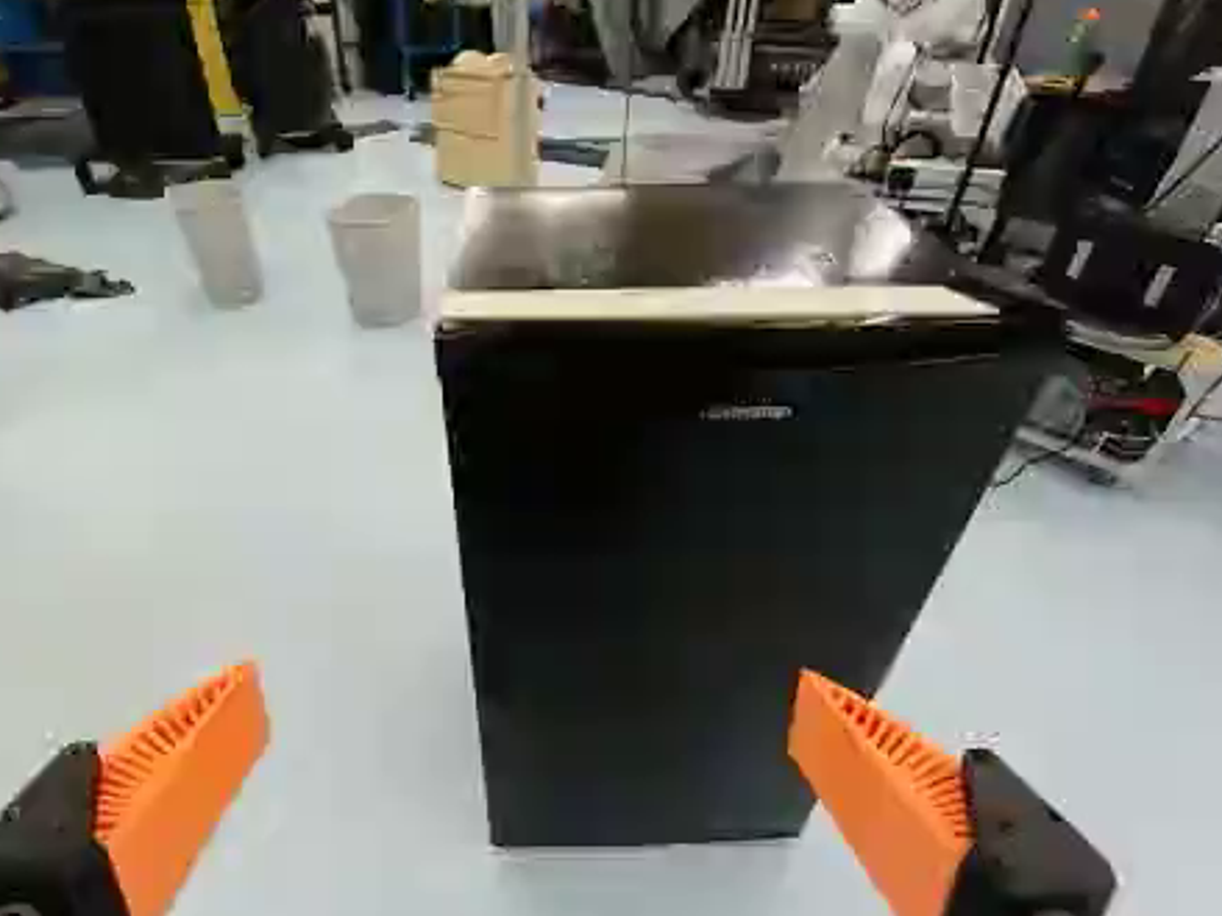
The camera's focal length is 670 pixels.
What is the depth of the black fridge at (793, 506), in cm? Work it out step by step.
Physical size: about 45.8 cm
Endpoints: (458, 525), (980, 496)
Size in the image = sqrt((980 - 458)^2 + (525 - 496)^2) = 523 px
Depth = focal length * physical size / size in the image = 670 * 45.8 / 523 = 58.7 cm
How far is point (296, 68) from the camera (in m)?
4.263
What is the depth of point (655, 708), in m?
0.770
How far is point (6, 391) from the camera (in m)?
2.079
